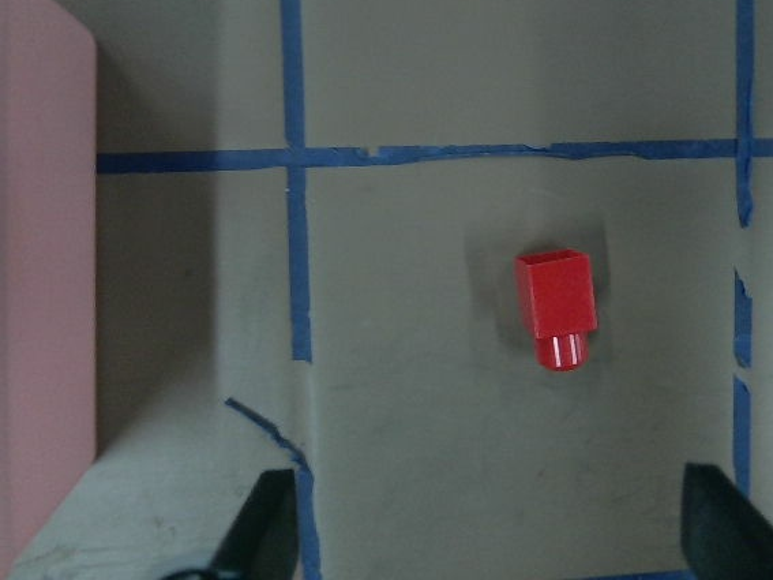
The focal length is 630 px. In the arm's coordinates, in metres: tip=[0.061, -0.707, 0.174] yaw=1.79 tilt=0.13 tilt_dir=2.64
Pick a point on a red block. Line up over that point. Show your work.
Red block: pixel (555, 283)
Going straight down, the gripper lands at: (435, 357)
Offset right in the picture ≈ 0.056 m
Offset up in the picture ≈ 0.040 m
Picture right, in the arm's axes = (cos(yaw), sin(yaw)) = (cos(1.79), sin(1.79)) = (-0.217, 0.976)
Picture up, in the arm's axes = (-sin(yaw), cos(yaw)) = (-0.976, -0.217)
Move = offset right × picture right + offset up × picture up = 0.056 × (-0.217, 0.976) + 0.040 × (-0.976, -0.217) = (-0.051, 0.046) m
New position = tip + move = (0.061, -0.707) + (-0.051, 0.046) = (0.010, -0.661) m
Distance to move = √((-0.051)² + 0.046²) = 0.069 m
Lined up before the move (within 0.02 m)? 0.069 ≥ 0.02, so no
